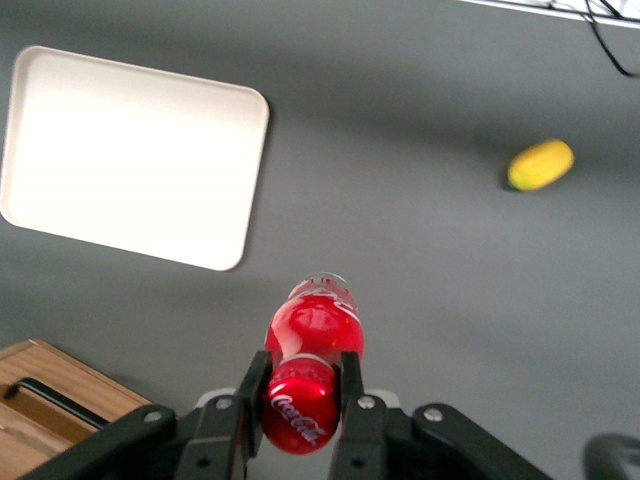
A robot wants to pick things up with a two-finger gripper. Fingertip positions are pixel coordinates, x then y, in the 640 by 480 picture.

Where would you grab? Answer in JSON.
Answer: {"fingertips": [[520, 147], [548, 186]]}

